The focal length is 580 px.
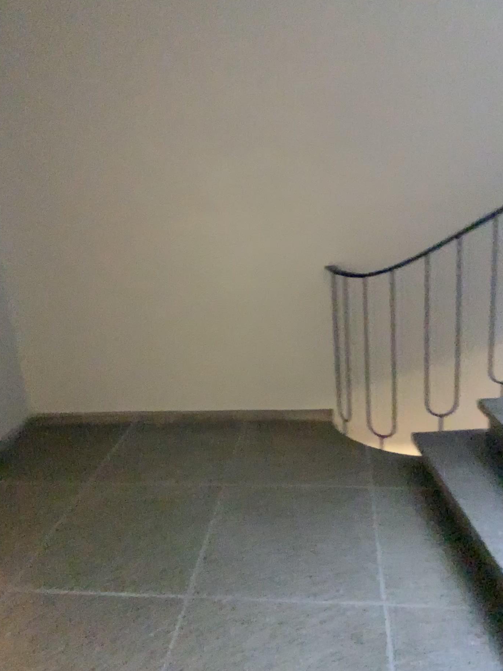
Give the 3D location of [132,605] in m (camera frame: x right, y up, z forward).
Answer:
(-0.41, -0.93, 2.00)

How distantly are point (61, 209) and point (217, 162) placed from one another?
2.99 ft

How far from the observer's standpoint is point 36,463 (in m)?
3.04

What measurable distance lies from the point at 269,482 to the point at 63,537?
0.93 m

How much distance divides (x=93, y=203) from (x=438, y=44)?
1910 mm

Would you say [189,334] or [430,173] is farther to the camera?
[189,334]

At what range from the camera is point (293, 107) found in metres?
2.87

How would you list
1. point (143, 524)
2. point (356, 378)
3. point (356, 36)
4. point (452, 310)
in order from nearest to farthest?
point (143, 524) → point (356, 36) → point (452, 310) → point (356, 378)

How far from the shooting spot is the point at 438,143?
2.83 metres

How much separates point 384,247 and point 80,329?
1777 millimetres

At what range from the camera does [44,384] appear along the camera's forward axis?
346 centimetres

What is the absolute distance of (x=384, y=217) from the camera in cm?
297

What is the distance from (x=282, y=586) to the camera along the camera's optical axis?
204 cm

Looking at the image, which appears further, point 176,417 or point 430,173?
point 176,417

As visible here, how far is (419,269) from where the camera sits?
3.01 meters

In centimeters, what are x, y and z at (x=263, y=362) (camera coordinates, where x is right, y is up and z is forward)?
(7, -15, 328)

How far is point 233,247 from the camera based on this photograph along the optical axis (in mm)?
3117

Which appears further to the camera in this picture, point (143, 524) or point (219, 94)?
point (219, 94)

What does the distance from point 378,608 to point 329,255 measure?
175cm

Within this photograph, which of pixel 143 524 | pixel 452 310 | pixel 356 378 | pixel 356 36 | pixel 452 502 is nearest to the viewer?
pixel 452 502

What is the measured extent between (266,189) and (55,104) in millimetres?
1193

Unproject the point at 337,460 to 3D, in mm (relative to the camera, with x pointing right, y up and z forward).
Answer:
(428, -623, 2880)

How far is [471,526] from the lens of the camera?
2.06m
